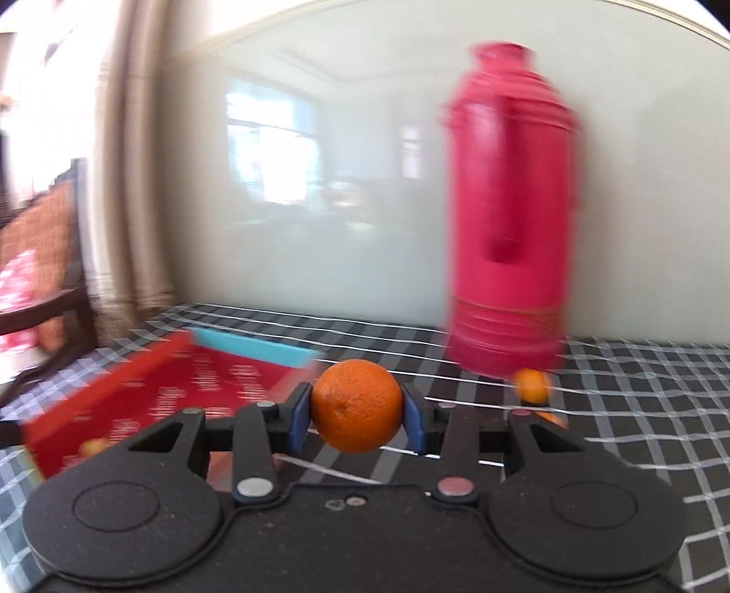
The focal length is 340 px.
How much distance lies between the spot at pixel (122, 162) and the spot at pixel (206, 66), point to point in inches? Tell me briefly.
That's roughly 9.9 inches.
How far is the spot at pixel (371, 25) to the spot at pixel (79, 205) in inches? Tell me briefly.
Looks like 28.0 inches.
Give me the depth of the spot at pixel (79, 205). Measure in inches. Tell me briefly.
The spot at pixel (79, 205) sits about 22.0 inches away.
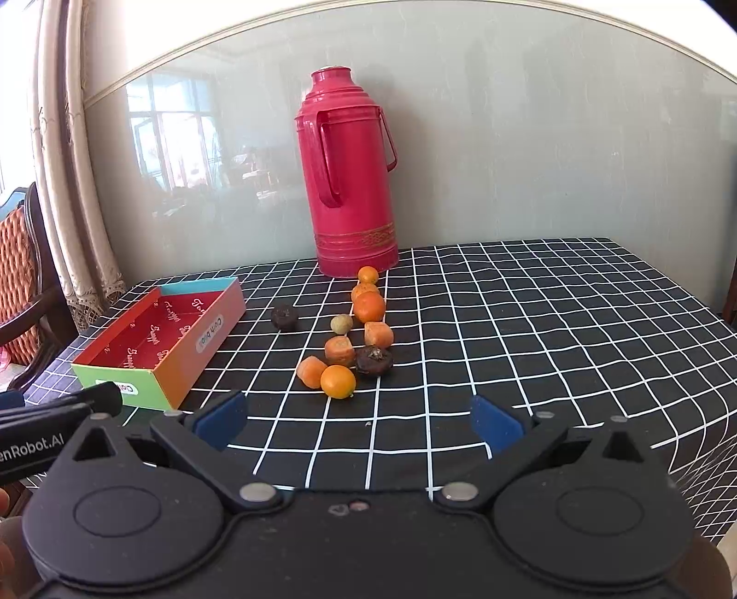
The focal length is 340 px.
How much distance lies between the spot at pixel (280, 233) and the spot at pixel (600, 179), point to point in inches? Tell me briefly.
That's roughly 28.0 inches.
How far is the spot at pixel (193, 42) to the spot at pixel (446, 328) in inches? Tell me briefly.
Looks like 30.4 inches.
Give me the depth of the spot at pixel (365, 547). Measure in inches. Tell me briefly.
The spot at pixel (365, 547) sits about 1.7 inches away.
